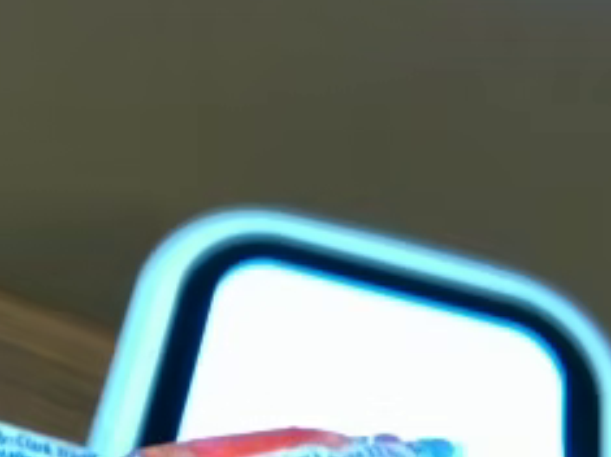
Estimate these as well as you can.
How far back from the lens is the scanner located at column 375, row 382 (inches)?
Roughly 6.2 inches from the viewpoint.
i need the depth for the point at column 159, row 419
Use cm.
It's about 14.4 centimetres away.
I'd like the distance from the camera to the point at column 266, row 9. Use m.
About 0.201 metres.
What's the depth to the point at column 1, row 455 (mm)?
Somewhere near 65 millimetres.
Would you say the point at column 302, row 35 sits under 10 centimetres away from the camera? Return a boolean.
false
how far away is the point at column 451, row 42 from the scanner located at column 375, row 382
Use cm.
That's roughly 8.3 centimetres.
